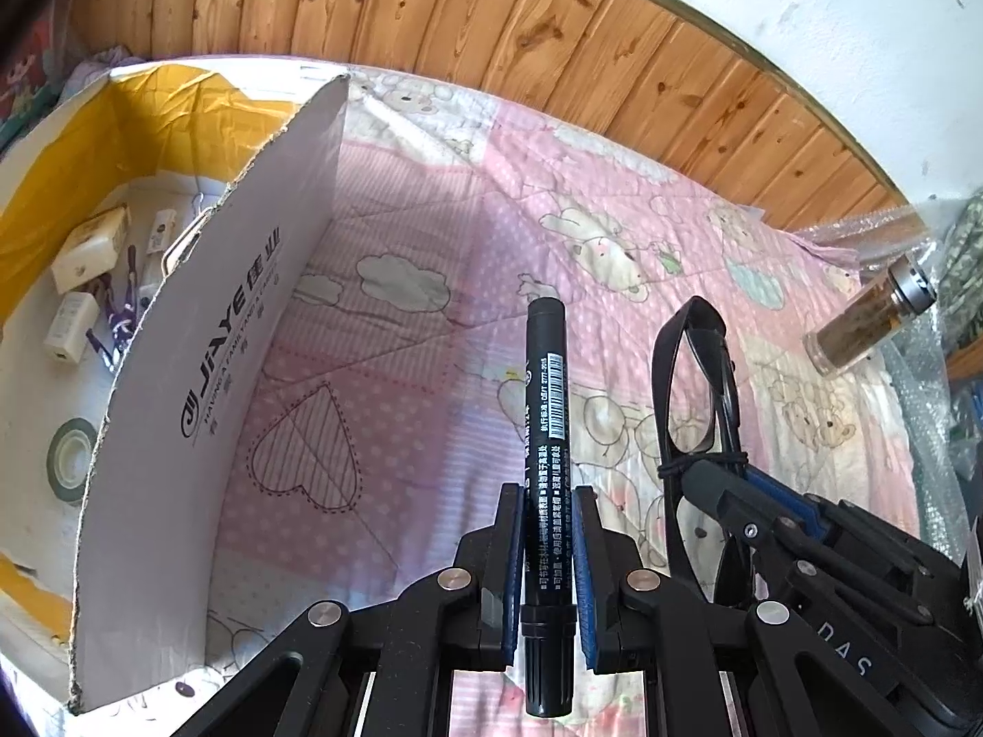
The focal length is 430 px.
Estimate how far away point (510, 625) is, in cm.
7.2
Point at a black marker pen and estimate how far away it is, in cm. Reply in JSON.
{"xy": [547, 613], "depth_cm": 10.1}
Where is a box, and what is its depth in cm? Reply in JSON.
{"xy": [200, 334], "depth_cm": 11.2}
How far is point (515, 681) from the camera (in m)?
0.18
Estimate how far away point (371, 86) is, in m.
0.38
